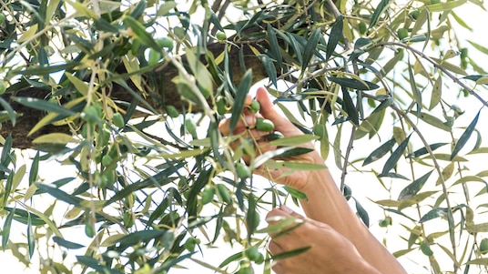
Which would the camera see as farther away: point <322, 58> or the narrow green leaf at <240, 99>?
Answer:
Point <322, 58>
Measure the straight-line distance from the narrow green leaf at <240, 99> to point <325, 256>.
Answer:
0.41 metres
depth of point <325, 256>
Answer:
1.61 metres
